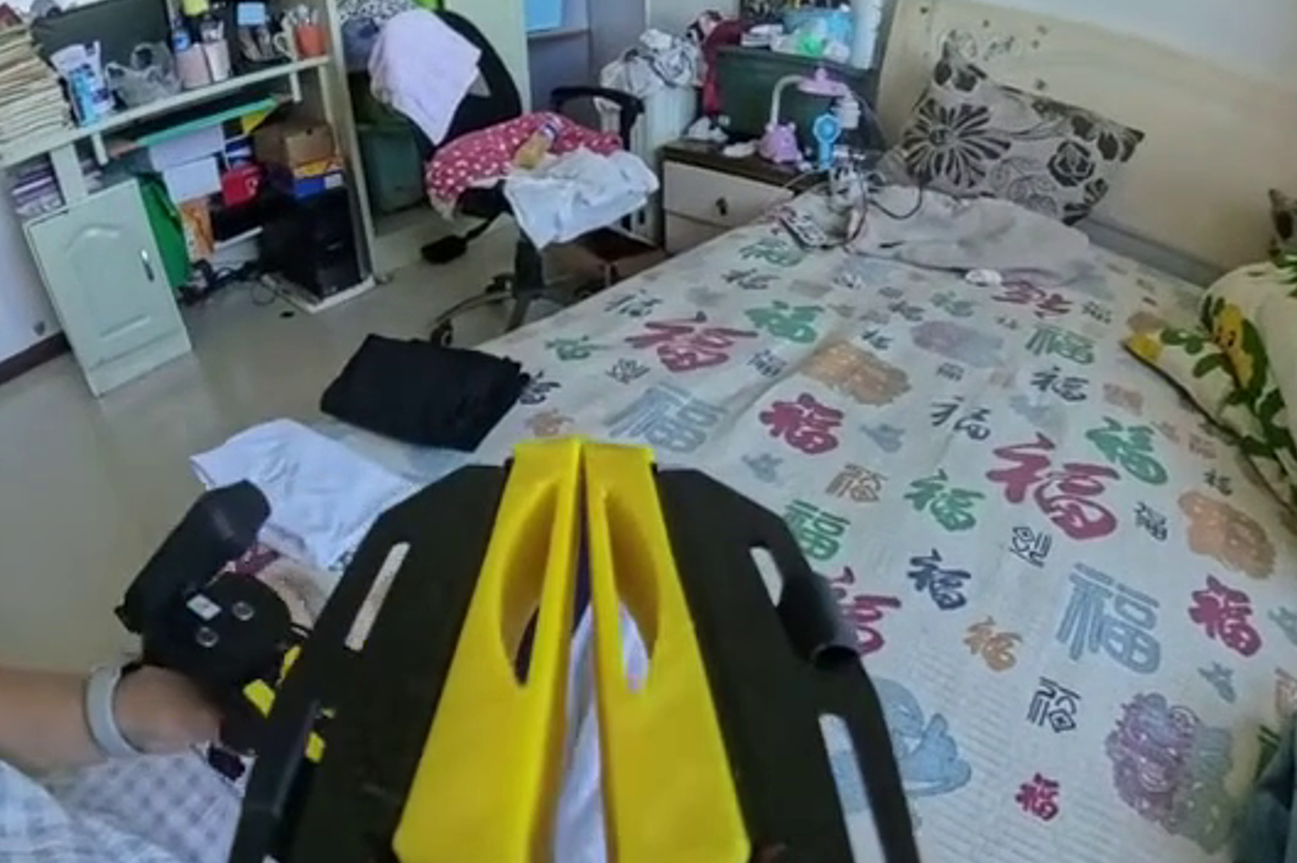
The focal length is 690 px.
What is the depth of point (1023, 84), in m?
1.573
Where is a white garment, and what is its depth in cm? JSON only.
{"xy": [420, 64], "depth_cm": 163.6}
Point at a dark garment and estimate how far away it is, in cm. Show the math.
Pixel: (403, 391)
Edges: (337, 380), (512, 409)
Span in pixels = sqrt((512 - 337)^2 + (409 - 380)^2) = 177 px
True span: about 27.2 cm
Distance = focal length * true span / span in pixels = 690 * 27.2 / 177 = 106.0 cm
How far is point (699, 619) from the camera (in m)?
0.083
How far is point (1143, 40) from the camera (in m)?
1.310
